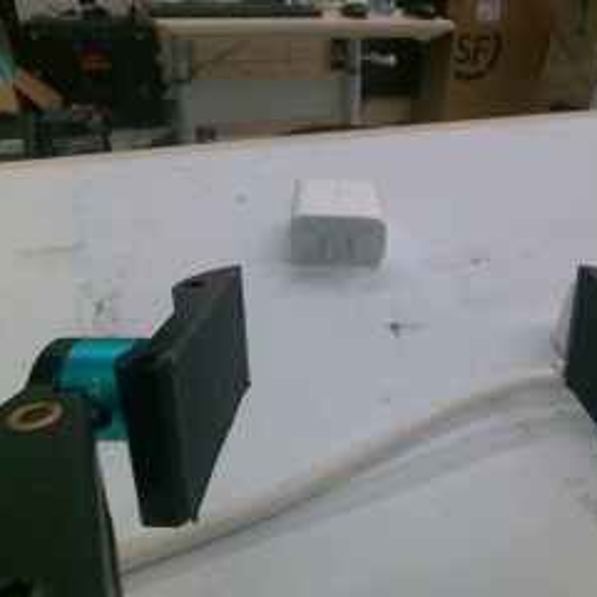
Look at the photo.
Tell me the width of the white charger in the real world. I need it in centimeters.
4.4 centimeters
